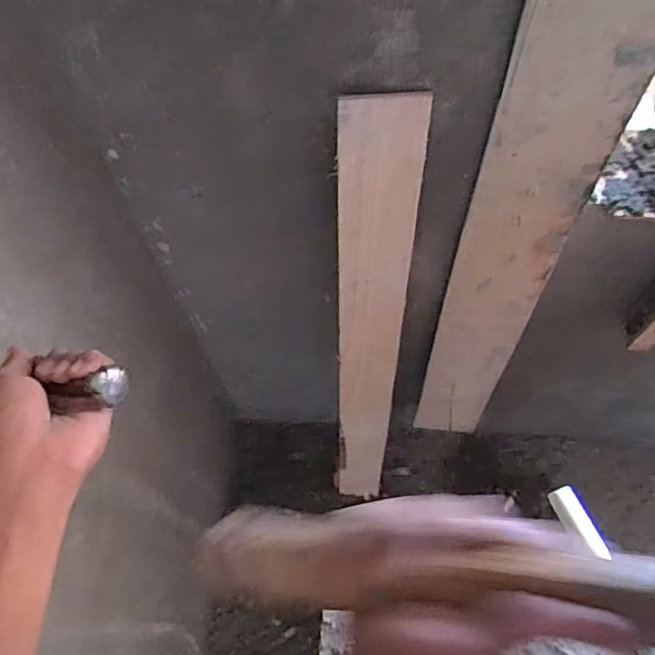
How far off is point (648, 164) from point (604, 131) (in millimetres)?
163

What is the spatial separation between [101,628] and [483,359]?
73.9 centimetres

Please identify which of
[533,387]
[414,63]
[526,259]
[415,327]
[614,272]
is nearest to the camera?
[414,63]

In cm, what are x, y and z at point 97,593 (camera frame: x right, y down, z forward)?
(-30.7, 35.4, 76.1)

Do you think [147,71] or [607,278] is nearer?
[147,71]

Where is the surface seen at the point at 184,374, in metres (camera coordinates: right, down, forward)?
(-0.265, 0.087, 1.059)

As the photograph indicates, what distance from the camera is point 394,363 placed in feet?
3.195

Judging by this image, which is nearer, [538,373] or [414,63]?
[414,63]

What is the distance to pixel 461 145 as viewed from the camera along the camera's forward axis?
25.80 inches

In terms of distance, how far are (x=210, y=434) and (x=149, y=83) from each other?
834 mm

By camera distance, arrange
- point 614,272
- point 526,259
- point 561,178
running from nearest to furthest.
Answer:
point 561,178 → point 526,259 → point 614,272

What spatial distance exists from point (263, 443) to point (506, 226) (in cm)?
95.5

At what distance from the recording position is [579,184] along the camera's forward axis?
678mm

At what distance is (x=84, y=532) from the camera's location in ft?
2.366

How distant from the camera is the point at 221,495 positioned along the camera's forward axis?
138.3 cm

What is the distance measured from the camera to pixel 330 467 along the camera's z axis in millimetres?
1463

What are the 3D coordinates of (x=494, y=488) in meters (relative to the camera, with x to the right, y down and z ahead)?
(0.444, 0.429, 1.522)

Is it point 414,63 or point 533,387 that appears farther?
point 533,387

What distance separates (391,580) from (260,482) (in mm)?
1321

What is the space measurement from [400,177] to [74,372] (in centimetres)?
44.2

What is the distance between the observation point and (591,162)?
64.7 centimetres

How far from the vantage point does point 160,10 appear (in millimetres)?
552

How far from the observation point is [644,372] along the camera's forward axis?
3.901ft
